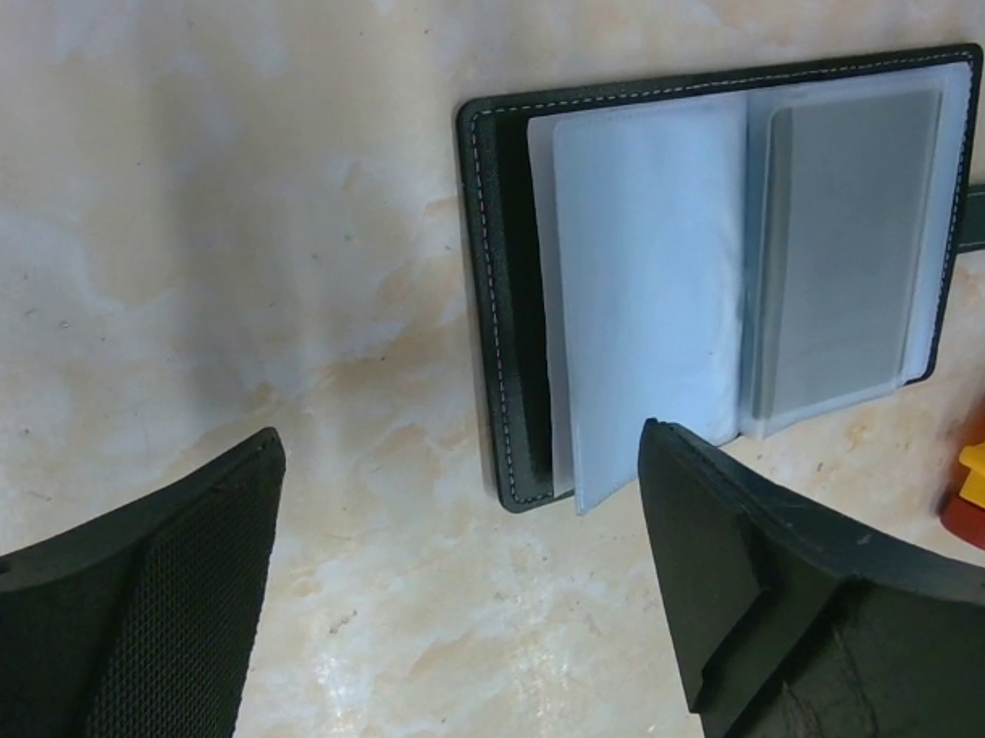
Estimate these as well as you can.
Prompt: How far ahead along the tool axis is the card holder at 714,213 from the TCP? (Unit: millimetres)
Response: approximately 58 mm

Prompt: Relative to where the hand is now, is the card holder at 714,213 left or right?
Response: right

